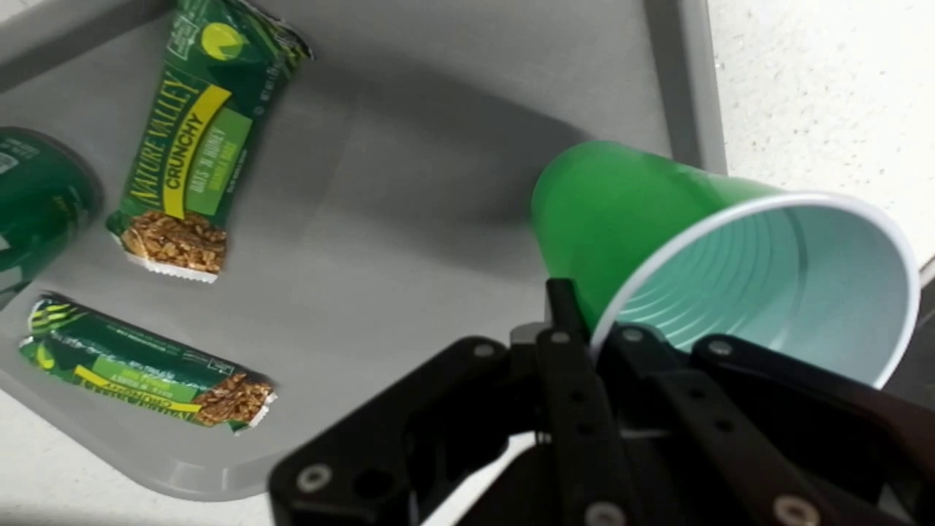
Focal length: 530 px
(1) If this photo were printed on clear film and viewed from the front, would the green-wrapped granola bar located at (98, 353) be on the right or left of the green cup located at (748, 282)?
Solution: Left
(2) Which has fewer pixel columns between it and the image's right edge: the green-wrapped granola bar or the green cup?
Solution: The green cup
